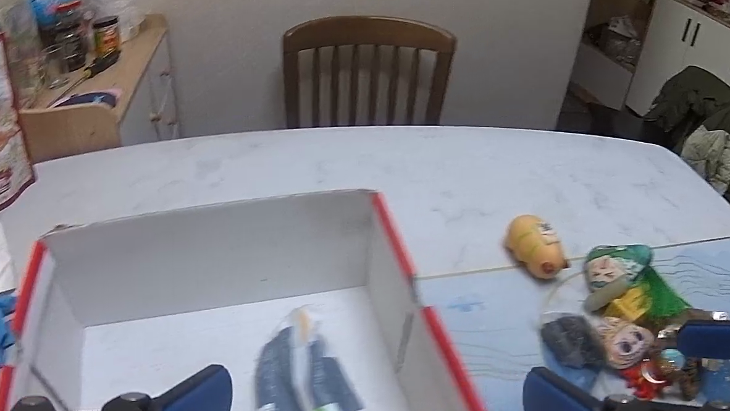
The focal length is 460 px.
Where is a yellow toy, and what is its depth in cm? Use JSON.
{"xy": [535, 247], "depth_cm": 44.1}
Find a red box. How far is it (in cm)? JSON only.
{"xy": [446, 351], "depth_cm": 26.0}
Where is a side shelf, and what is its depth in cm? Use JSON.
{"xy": [78, 131], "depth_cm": 54.4}
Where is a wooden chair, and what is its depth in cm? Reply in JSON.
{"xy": [368, 70], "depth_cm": 116.4}
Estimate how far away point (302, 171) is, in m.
0.56
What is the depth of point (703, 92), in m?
1.35
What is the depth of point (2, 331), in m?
0.31
